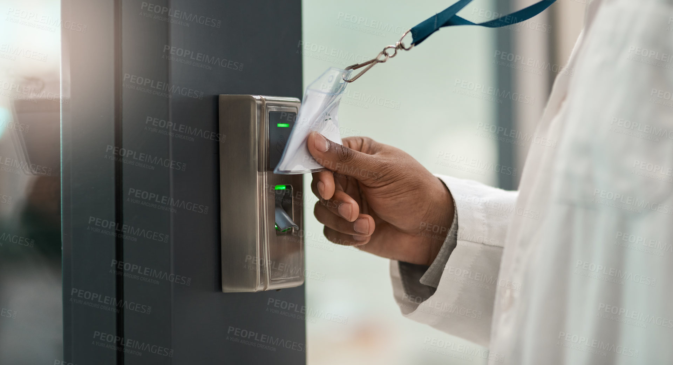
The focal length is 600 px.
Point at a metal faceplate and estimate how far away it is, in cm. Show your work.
Pixel: (257, 197)
Endpoints: (250, 95), (264, 289)
Size in the image = sqrt((264 - 250)**2 + (289 - 95)**2) = 195 px
Actual size ~ 13.3 cm
Distance = focal length * actual size / size in the image = 600 * 13.3 / 195 = 40.9 cm
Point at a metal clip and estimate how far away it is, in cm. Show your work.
Pixel: (379, 57)
Endpoints: (343, 80), (410, 31)
Size in the image = sqrt((410 - 343)**2 + (80 - 31)**2) = 83 px
Actual size ~ 5.8 cm
Distance = focal length * actual size / size in the image = 600 * 5.8 / 83 = 41.9 cm
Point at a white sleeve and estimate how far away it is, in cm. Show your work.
Pixel: (466, 265)
Endpoints: (444, 331), (490, 187)
Size in the image = sqrt((490 - 444)**2 + (331 - 187)**2) = 151 px
Actual size ~ 13.3 cm
Distance = focal length * actual size / size in the image = 600 * 13.3 / 151 = 52.8 cm
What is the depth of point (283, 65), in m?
0.445
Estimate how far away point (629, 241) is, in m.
0.332
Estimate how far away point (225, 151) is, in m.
0.409
